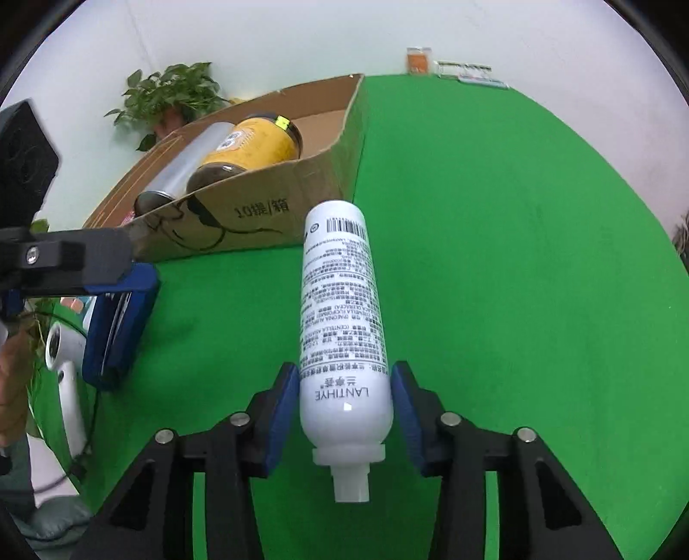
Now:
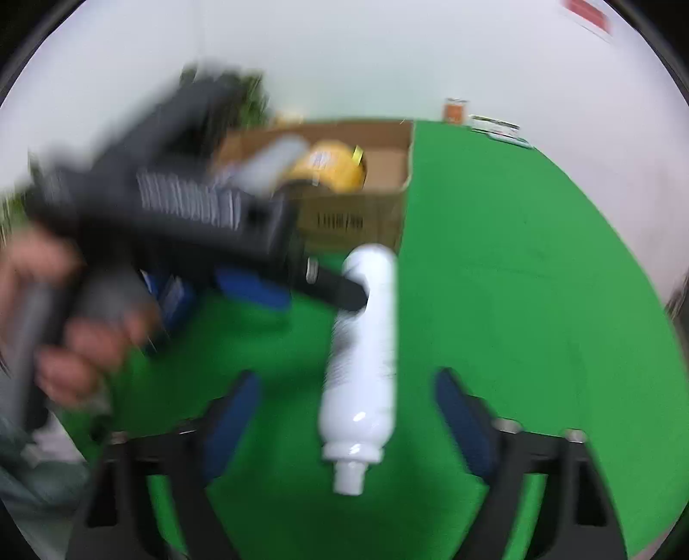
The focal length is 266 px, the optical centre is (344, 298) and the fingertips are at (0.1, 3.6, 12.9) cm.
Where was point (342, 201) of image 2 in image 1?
[255, 181]
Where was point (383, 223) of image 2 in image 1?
[310, 197]
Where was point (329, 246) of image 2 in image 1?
[259, 239]
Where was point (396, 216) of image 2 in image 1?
[327, 187]
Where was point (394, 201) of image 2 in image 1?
[316, 167]
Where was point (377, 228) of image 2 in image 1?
[306, 205]
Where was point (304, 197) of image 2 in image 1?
[210, 186]
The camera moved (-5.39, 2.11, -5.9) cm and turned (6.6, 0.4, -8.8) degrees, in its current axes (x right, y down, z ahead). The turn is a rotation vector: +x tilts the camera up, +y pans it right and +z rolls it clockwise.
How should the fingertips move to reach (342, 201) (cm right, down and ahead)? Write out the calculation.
Same point in image 1: (255, 181)
Lens distortion: too large to triangulate
Depth by eye ≈ 22.3 cm
Right of the camera ≈ -0.1 cm
Down from the camera ≈ -8.5 cm
From the fingertips = (right, down, depth) − fingertips = (-0.1, -8.5, 22.3) − (0.1, 3.6, 12.9) = (-0.2, -12.1, 9.4) cm
Between the fingers? no
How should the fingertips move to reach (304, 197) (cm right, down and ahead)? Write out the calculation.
Same point in image 1: (210, 186)
Lens distortion: too large to triangulate
Depth by eye ≈ 22.5 cm
Right of the camera ≈ -3.6 cm
Down from the camera ≈ -9.1 cm
From the fingertips = (right, down, depth) − fingertips = (-3.6, -9.1, 22.5) − (0.1, 3.6, 12.9) = (-3.7, -12.7, 9.6) cm
Between the fingers? no
